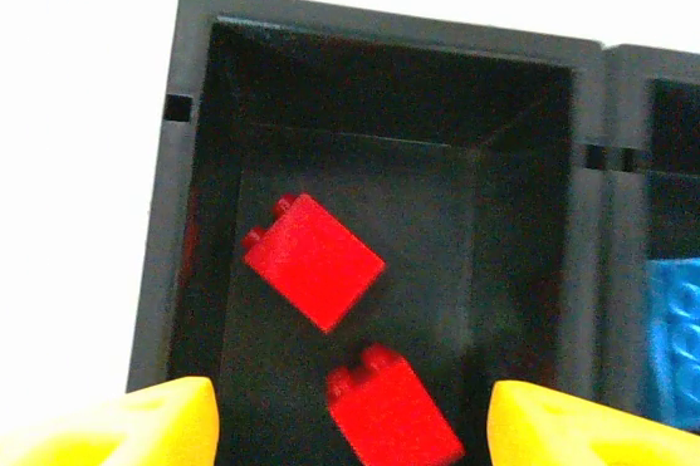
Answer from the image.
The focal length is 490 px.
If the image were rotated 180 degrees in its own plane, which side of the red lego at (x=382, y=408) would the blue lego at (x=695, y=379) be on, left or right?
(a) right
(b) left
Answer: b
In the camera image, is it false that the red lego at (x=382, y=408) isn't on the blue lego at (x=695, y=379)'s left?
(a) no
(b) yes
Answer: b
